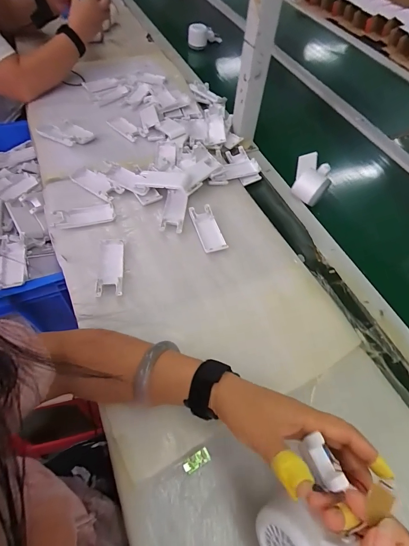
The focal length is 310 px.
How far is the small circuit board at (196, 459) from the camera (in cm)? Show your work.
Opposite edges: (183, 469), (208, 452)
Actual size ≈ 3.5 cm
Size in the image = √((208 - 183)² + (469 - 452)²) = 30 px
Distance = focal length × actual size / size in the image = 310 × 3.5 / 30 = 36.2 cm
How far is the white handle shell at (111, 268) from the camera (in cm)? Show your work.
Opposite edges: (104, 240), (100, 296)
Actual size ≈ 8.7 cm
Size in the image = √((104 - 100)² + (296 - 240)²) = 56 px
Distance = focal length × actual size / size in the image = 310 × 8.7 / 56 = 48.2 cm
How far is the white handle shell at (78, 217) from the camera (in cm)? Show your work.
Opposite edges: (49, 222), (114, 212)
Actual size ≈ 11.3 cm
Size in the image = √((114 - 49)² + (222 - 212)²) = 66 px
Distance = focal length × actual size / size in the image = 310 × 11.3 / 66 = 53.1 cm
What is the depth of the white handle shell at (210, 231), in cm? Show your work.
Opposite edges: (192, 207), (212, 252)
Actual size ≈ 8.7 cm
Size in the image = √((212 - 192)² + (252 - 207)²) = 49 px
Distance = focal length × actual size / size in the image = 310 × 8.7 / 49 = 55.0 cm
